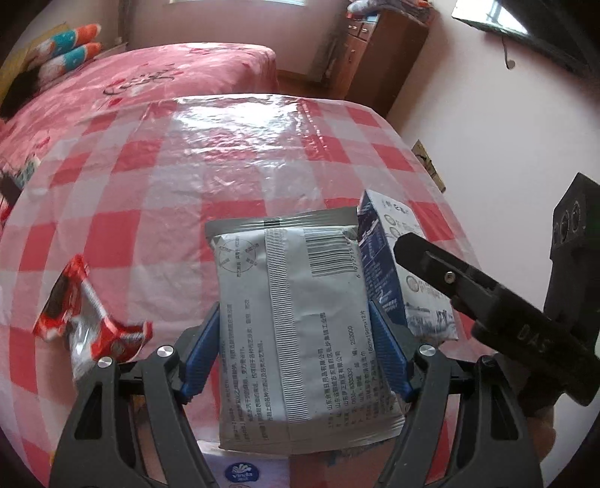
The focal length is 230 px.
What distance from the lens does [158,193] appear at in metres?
0.176

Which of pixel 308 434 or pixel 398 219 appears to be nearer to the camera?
pixel 308 434

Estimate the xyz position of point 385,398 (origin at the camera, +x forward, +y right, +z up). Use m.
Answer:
(0.088, 0.043, -0.074)

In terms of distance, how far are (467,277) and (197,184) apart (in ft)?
0.684

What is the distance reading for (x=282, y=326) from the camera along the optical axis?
0.101m

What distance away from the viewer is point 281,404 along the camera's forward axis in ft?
0.276

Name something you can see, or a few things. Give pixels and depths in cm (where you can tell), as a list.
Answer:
- crumpled red wrapper [87,319]
- grey printed pouch [296,319]: 10.3 cm
- blue logo [244,471]

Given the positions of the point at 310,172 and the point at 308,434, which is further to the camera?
the point at 310,172

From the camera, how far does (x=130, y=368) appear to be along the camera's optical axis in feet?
0.199

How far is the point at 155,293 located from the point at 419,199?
0.290 m

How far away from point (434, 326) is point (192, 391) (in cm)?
12.6

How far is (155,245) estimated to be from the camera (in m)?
0.152

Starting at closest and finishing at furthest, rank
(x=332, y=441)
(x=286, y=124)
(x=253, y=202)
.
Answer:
1. (x=332, y=441)
2. (x=253, y=202)
3. (x=286, y=124)

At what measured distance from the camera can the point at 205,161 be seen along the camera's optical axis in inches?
8.22

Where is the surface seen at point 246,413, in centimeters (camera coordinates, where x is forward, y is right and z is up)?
(8.1, -2.2, -7.5)

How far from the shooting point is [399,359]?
0.071 m

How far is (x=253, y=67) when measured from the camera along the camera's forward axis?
0.771 meters

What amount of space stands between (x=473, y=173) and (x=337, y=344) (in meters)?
0.810
